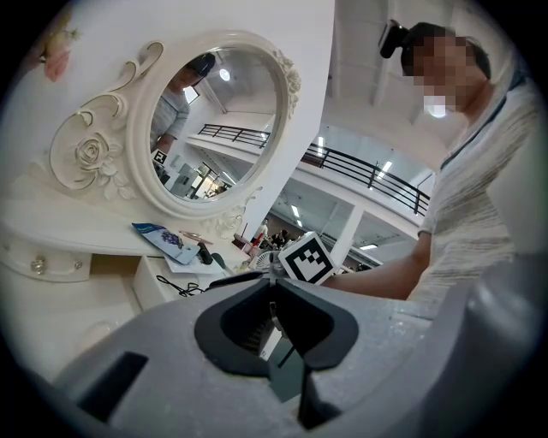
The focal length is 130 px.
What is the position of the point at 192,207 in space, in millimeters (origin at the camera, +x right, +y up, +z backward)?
(-249, 24, -354)

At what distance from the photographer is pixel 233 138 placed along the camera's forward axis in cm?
401.9

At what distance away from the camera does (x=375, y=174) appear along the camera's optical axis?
275.1cm

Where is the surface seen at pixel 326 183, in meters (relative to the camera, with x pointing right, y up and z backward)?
(1.175, 0.718, -2.765)

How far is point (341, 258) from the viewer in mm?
2255

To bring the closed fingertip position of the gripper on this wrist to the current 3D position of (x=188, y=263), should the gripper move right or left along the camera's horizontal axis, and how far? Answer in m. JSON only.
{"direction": "left", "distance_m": 0.195}

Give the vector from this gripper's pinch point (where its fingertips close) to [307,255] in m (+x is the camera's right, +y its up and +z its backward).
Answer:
(0.036, 0.000, -0.056)

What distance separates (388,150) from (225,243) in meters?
4.74

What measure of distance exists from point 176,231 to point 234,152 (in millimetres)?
4053

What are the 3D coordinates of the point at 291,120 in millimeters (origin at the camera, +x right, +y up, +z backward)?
(82, 457, -538)

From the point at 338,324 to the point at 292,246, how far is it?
0.411 ft

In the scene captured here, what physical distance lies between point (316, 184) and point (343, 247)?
1.49m

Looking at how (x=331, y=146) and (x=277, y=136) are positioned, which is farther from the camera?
(x=331, y=146)

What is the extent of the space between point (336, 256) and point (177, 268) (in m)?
2.61

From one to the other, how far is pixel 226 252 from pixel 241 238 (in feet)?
0.67

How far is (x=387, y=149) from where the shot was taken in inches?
112.94

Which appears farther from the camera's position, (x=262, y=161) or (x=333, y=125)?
(x=333, y=125)

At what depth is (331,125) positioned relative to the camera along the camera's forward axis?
11.532 ft

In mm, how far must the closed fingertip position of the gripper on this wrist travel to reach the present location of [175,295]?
197

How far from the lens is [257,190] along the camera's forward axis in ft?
2.00

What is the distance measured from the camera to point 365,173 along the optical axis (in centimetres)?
284.8

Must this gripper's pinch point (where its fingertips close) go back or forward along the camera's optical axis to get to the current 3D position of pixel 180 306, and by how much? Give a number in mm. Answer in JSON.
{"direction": "back", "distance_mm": 59}

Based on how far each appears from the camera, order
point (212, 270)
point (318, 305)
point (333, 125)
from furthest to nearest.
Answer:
point (333, 125) > point (212, 270) > point (318, 305)

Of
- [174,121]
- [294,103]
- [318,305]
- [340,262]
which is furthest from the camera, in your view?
[340,262]

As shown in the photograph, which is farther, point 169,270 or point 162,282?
point 169,270

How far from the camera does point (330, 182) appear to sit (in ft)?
9.00

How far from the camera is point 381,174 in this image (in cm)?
276.6
